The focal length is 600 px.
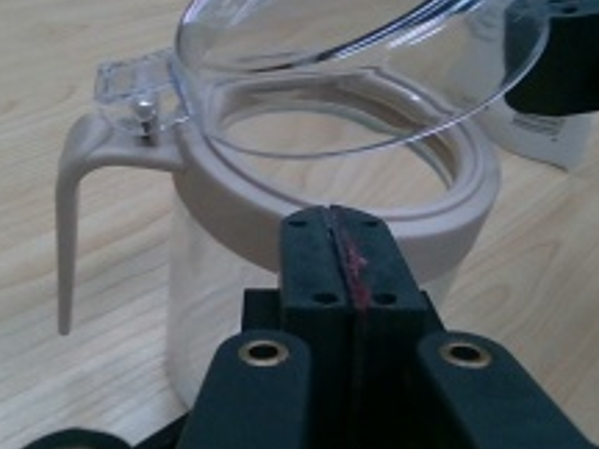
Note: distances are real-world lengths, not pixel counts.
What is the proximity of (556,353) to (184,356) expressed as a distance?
0.14 metres

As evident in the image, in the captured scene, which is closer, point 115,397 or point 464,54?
point 464,54

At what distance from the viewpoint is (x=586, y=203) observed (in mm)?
316

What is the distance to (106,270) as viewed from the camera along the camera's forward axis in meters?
0.22

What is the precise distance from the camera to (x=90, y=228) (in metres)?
0.24

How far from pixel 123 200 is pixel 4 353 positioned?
0.279ft

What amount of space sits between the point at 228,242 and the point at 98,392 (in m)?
0.09

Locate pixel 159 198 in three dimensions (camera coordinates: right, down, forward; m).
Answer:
(-0.061, -0.011, 0.258)

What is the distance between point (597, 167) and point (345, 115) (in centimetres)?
29.7

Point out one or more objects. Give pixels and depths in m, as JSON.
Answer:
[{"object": "beige collar", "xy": [458, 192], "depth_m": 0.136}, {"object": "beige handle", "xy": [67, 217], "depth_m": 0.145}]

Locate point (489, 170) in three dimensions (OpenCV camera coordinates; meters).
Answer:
(0.045, -0.013, 0.146)

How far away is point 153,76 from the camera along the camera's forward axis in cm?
12.9

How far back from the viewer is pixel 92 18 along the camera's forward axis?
14.86 inches

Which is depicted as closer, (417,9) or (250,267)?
(417,9)

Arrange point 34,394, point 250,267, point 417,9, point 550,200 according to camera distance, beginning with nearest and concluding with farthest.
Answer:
point 417,9 → point 250,267 → point 34,394 → point 550,200

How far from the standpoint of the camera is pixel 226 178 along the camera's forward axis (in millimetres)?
117

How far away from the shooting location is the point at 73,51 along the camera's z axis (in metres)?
0.34

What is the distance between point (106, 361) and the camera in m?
0.19
